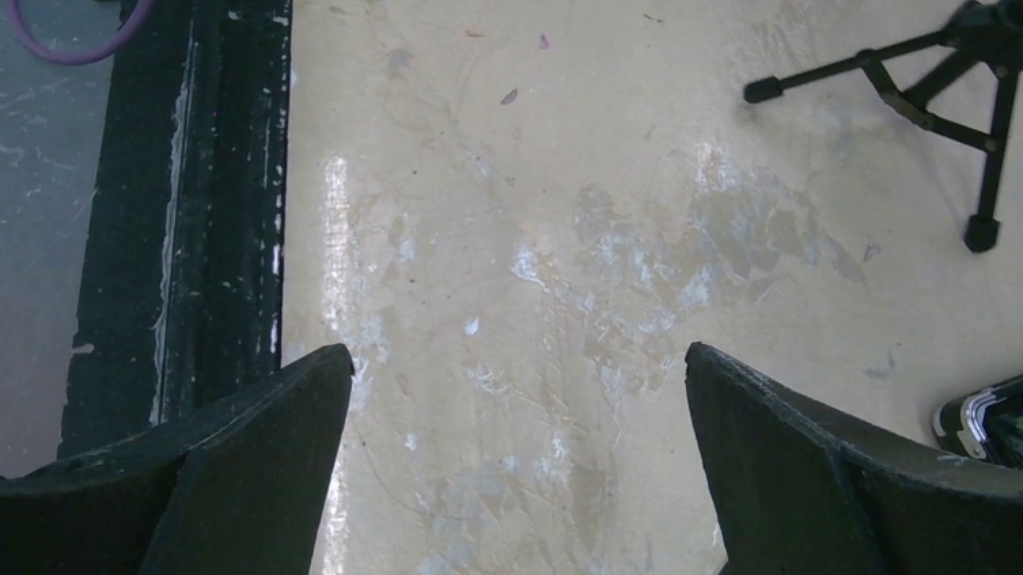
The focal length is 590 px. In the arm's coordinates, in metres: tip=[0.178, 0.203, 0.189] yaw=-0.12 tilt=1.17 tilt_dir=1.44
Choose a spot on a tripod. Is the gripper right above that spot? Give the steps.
Tripod: pixel (1000, 34)
Spot straight below the gripper: (514, 453)
Gap right in the image ≈ 0.229 m
Gap up in the image ≈ 0.179 m
Image right, in the arm's axes = (cos(yaw), sin(yaw)) = (cos(-0.12), sin(-0.12)) = (0.993, -0.120)
Image up, in the arm's axes = (-sin(yaw), cos(yaw)) = (0.120, 0.993)
Move = gap right × image right + gap up × image up = 0.229 × (0.993, -0.120) + 0.179 × (0.120, 0.993) = (0.249, 0.150) m
Target = tip + move = (0.178, 0.203) + (0.249, 0.150) = (0.427, 0.353) m
Distance to move = √(0.249² + 0.150²) = 0.291 m
Lined up (within 0.02 m)? 0.291 ≥ 0.02, so no
